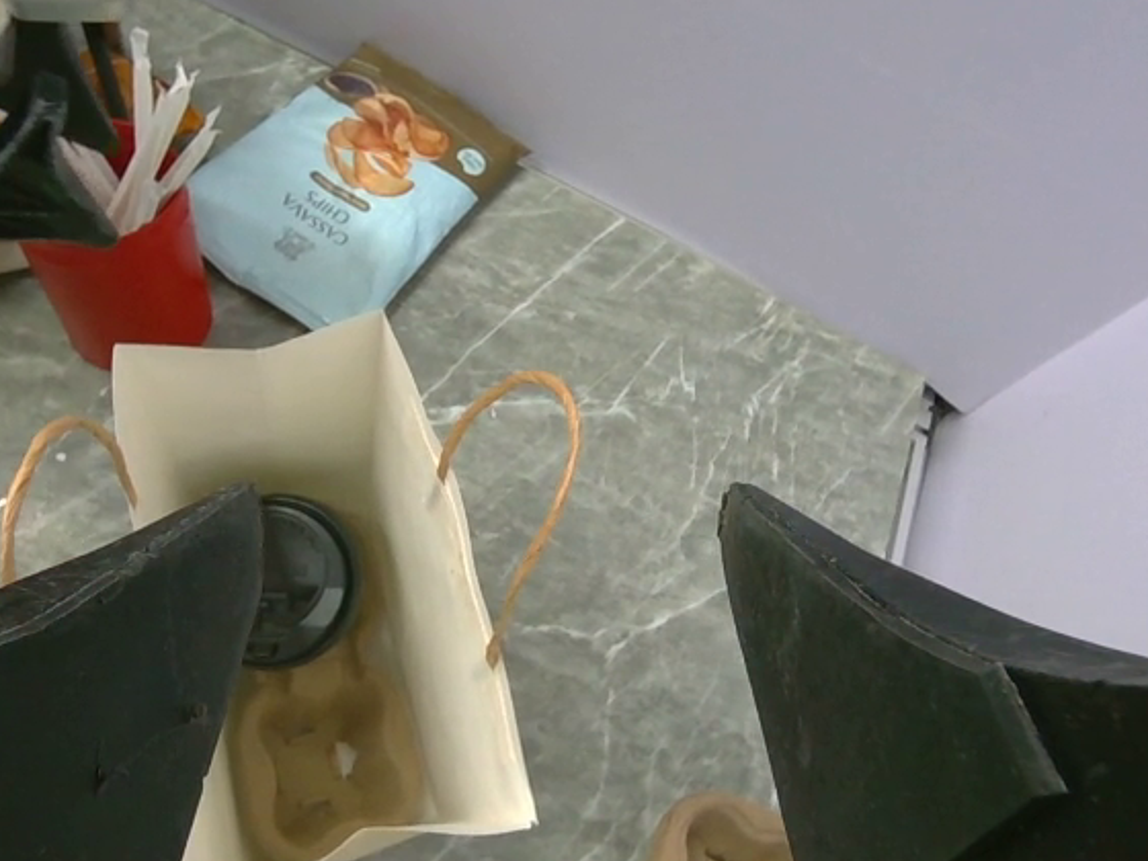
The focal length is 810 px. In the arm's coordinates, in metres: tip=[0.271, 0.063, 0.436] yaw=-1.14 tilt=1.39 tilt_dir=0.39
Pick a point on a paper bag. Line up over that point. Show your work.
Paper bag: pixel (316, 419)
Where the gripper would land: (390, 740)
Error right in the image: about -0.053 m
Error up in the image: about 0.124 m
Image right, in the arm's axes = (cos(yaw), sin(yaw)) = (cos(-1.14), sin(-1.14)) = (0.418, -0.909)
Image up, in the arm's axes = (-sin(yaw), cos(yaw)) = (0.909, 0.418)
Move = error right * image right + error up * image up = -0.053 * (0.418, -0.909) + 0.124 * (0.909, 0.418) = (0.091, 0.100) m
Target = tip + move = (0.271, 0.063) + (0.091, 0.100) = (0.362, 0.163) m
Length of the move = sqrt(0.091^2 + 0.100^2) = 0.135 m
Lined up before the move (within 0.02 m)? 0.135 >= 0.02, so no
